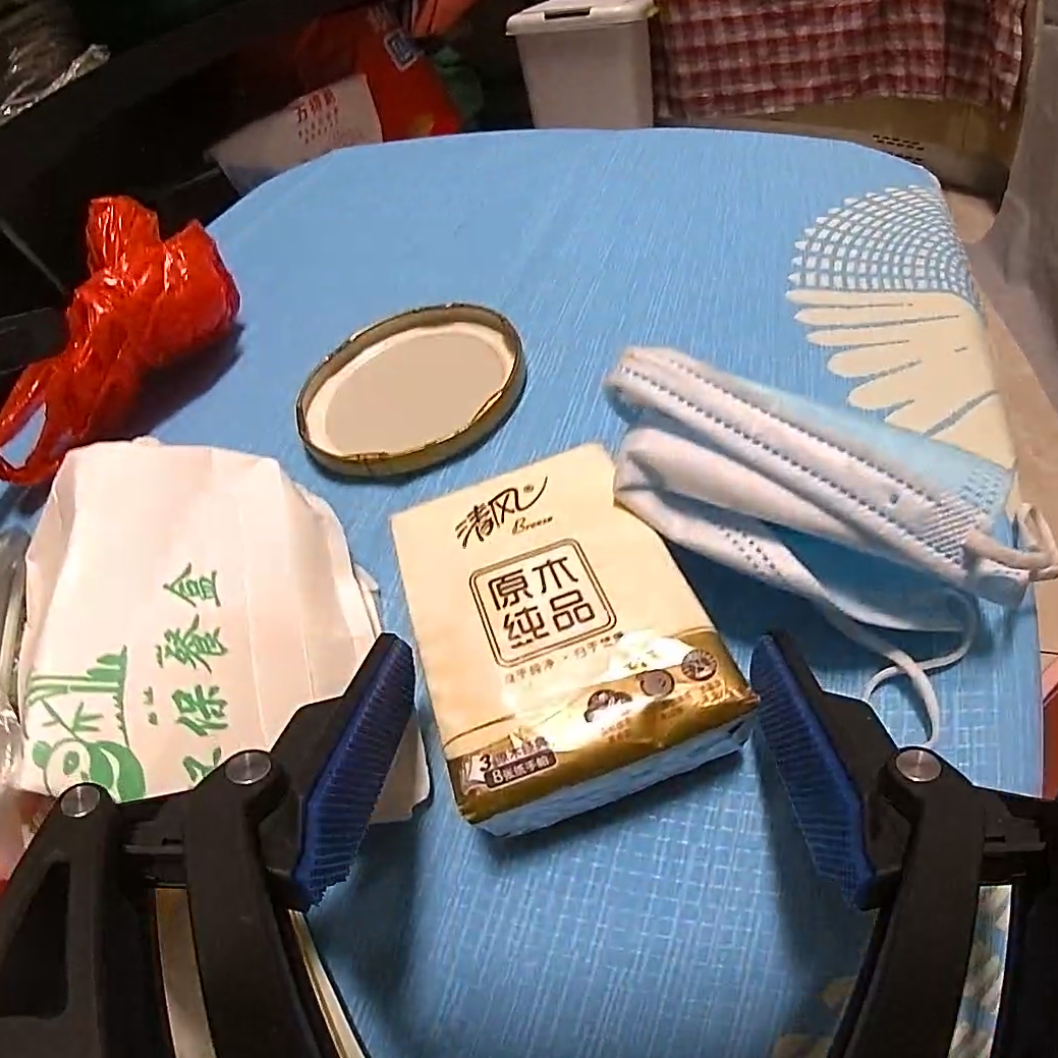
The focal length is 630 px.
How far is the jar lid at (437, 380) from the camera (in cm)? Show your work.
Real span ≈ 7.8 cm
Opposite edges: (302, 441), (520, 343)
Span in the image = sqrt((520 - 302)^2 + (441 - 343)^2) = 239 px
Distance = focal length * real span / span in the image = 630 * 7.8 / 239 = 20.6 cm
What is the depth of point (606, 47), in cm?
71.5
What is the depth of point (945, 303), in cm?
19.8
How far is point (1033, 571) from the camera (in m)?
0.102
